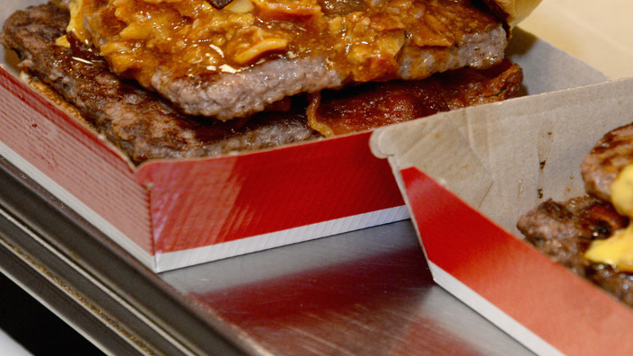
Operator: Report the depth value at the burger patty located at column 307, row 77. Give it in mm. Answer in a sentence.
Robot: It's about 286 millimetres away.
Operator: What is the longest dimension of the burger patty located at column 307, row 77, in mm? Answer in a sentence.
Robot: It comes to about 93 millimetres.
